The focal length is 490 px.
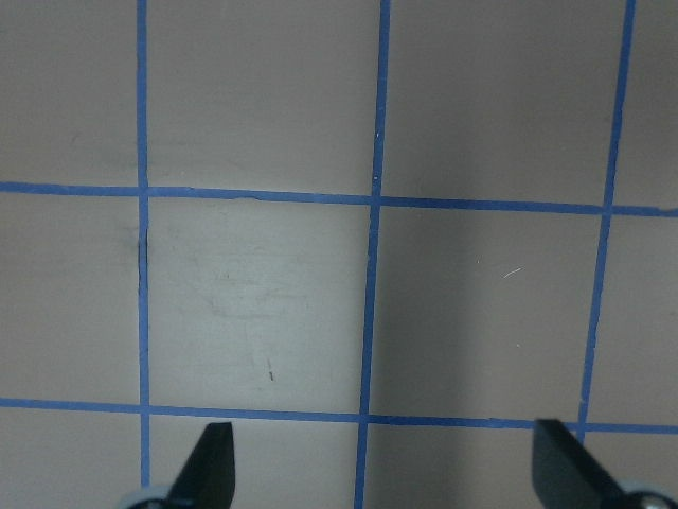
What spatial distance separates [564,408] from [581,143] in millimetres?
286

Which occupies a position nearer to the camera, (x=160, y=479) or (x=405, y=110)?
(x=405, y=110)

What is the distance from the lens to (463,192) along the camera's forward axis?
50.9 cm

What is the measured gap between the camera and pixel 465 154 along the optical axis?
504 mm

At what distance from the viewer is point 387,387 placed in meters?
0.54

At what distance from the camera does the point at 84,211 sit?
0.51 m

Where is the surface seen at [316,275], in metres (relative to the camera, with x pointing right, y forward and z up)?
(-0.029, 0.520, -0.023)

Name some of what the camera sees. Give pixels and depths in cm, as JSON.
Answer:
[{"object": "brown tabletop", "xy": [370, 202], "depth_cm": 51.0}]

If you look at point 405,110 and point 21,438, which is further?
point 21,438

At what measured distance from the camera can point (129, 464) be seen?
0.55 meters

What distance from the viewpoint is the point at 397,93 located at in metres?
0.50

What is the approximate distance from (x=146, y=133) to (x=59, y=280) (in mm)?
183

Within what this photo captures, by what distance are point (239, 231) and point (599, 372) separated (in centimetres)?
41.7

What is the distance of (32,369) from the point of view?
0.53 m

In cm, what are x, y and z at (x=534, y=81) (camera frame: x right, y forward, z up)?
(19.3, 49.4, 17.4)

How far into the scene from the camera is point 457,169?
0.51 m

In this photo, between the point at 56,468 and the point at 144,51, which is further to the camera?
the point at 56,468

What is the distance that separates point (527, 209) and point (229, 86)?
33.1 cm
